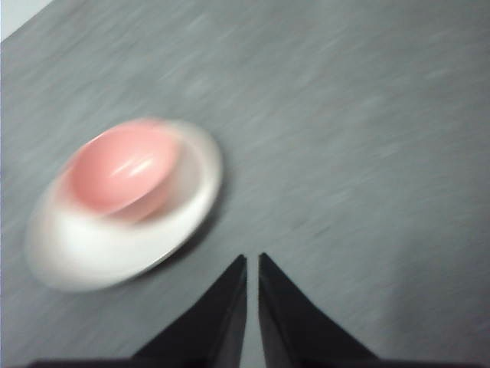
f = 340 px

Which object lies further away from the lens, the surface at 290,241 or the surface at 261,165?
surface at 261,165
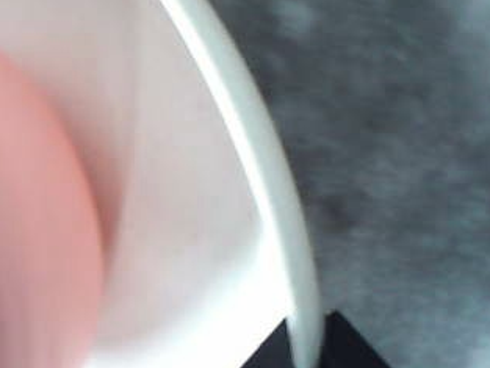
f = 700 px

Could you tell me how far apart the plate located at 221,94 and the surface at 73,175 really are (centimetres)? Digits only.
4.7
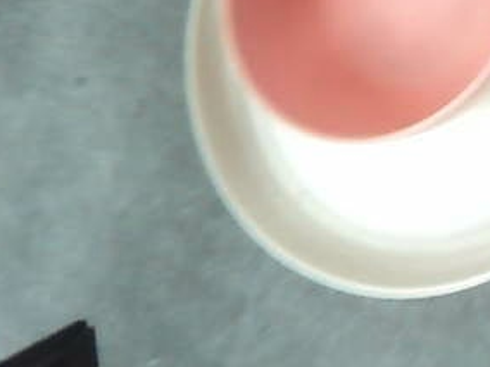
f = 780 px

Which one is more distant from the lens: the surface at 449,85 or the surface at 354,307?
surface at 354,307
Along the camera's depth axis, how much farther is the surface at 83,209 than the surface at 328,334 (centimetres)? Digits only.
8.7
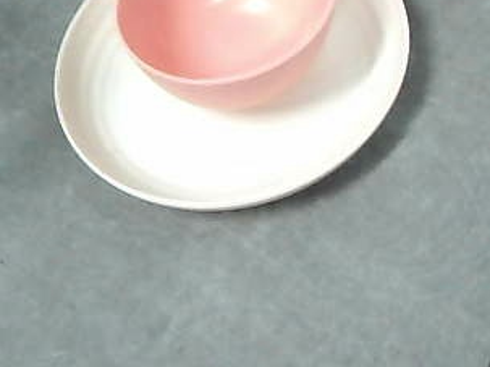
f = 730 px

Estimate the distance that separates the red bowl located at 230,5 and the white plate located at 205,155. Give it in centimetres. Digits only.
9.9
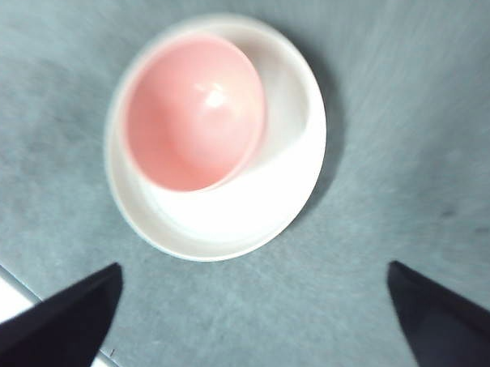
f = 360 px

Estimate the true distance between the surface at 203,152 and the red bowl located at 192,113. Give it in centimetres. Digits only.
3.6
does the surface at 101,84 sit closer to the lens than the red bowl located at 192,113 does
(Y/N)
N
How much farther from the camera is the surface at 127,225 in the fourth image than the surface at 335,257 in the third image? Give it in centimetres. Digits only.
8.3
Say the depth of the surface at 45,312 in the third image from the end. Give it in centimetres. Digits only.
42.7
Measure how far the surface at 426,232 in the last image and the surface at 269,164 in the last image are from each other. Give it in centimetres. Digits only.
12.9
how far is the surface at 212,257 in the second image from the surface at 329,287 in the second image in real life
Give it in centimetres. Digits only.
2.6
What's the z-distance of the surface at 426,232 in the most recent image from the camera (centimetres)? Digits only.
26.0
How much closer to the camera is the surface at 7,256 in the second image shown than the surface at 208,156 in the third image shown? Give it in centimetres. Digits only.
23.7
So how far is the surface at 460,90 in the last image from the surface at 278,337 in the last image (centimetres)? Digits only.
23.2
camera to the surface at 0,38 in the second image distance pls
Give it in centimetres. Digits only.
15.1
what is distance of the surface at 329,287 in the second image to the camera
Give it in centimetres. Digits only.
14.3
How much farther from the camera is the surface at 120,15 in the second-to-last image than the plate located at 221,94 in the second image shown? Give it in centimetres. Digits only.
29.4
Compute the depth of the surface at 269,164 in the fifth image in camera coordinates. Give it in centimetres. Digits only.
30.3
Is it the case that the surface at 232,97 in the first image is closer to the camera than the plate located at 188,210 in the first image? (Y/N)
N
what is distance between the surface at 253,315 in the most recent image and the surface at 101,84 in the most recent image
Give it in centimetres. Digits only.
27.6
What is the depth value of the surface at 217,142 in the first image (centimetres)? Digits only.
44.1
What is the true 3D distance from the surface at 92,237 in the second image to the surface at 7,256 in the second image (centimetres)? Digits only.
3.3
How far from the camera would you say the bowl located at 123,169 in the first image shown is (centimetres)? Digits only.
41.5
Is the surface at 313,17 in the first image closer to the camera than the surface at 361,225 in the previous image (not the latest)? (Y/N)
N
